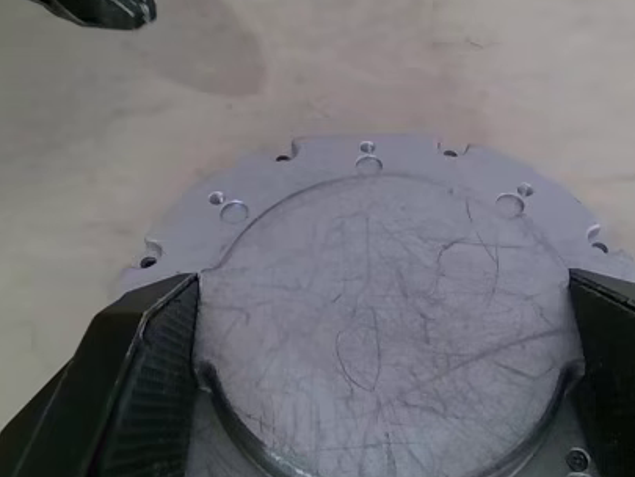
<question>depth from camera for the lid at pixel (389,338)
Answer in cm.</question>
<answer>Approximately 9.2 centimeters.</answer>
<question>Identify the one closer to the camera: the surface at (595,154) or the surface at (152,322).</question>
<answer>The surface at (152,322).</answer>
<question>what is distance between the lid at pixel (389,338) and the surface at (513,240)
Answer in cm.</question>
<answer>Approximately 2.8 centimeters.</answer>
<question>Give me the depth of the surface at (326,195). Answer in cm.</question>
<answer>Approximately 11.0 centimeters.</answer>
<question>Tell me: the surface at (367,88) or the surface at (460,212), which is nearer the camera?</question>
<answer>The surface at (460,212).</answer>
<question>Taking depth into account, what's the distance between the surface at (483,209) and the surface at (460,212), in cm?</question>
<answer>Approximately 0.4 centimeters.</answer>
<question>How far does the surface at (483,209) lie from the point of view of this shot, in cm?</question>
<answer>Approximately 10.6 centimeters.</answer>
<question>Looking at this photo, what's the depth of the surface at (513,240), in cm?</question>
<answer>Approximately 10.2 centimeters.</answer>
